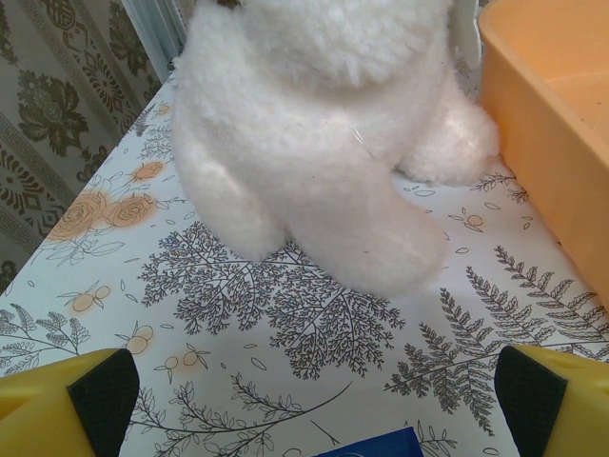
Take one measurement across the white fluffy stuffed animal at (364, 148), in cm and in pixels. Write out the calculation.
True size: about 16.6 cm
Edges: (174, 148), (498, 148)
Apparent size = 498 - 174 = 324 px
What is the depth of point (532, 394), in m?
0.08
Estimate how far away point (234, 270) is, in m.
0.20
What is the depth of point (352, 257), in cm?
15.7
